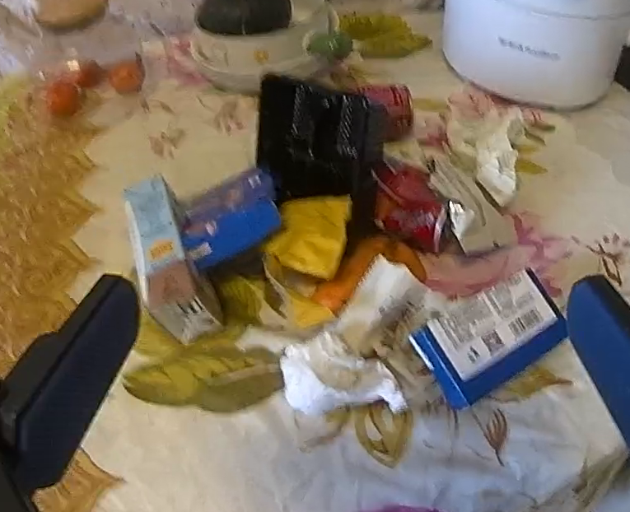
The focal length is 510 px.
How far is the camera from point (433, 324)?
0.291 metres

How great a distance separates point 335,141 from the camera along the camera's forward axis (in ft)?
1.111

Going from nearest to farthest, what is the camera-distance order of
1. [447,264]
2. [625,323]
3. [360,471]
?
1. [625,323]
2. [360,471]
3. [447,264]

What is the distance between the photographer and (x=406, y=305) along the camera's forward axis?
12.24 inches

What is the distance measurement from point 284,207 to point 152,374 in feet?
0.489

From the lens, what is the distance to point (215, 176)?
438 mm

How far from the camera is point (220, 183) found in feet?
1.418

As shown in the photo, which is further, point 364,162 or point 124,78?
point 124,78

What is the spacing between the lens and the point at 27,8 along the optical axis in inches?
21.00

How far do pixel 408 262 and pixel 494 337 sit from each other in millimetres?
85

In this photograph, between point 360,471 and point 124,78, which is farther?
point 124,78

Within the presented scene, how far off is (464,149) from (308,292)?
180 millimetres

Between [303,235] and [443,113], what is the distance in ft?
0.793

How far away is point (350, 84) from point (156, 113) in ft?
0.698

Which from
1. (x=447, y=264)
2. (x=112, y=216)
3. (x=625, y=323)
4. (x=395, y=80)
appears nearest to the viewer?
(x=625, y=323)

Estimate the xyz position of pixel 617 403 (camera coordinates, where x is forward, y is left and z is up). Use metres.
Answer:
(0.089, -0.061, -0.034)

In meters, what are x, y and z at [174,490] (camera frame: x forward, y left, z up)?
(0.269, 0.082, -0.142)

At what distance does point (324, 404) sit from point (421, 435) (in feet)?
0.202

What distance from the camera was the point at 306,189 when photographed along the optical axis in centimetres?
36.5

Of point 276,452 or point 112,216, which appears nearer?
point 276,452

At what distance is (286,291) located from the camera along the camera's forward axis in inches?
11.75

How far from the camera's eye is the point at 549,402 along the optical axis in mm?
286

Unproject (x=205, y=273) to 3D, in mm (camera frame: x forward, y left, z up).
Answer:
(337, 73, -13)
